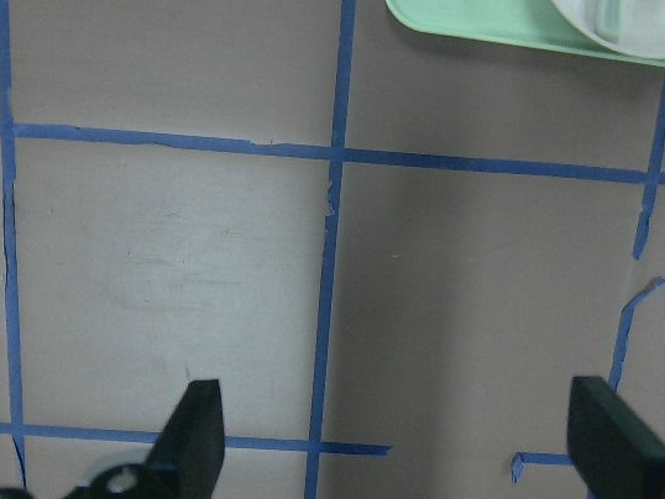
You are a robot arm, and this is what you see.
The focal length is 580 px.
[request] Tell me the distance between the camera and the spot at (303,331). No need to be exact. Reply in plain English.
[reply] That's 0.45 m.
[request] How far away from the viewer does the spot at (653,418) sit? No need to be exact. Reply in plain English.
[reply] It's roughly 0.47 m from the lens.
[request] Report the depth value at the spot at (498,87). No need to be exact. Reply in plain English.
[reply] Roughly 0.41 m from the viewpoint.
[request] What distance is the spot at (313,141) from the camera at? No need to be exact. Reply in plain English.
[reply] Somewhere near 0.42 m.
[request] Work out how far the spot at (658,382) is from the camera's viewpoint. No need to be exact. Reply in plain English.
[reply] It's 0.46 m away.
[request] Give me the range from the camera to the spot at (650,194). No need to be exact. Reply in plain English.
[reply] Estimated at 0.43 m.
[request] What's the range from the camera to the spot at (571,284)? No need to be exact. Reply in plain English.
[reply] 0.44 m or so.
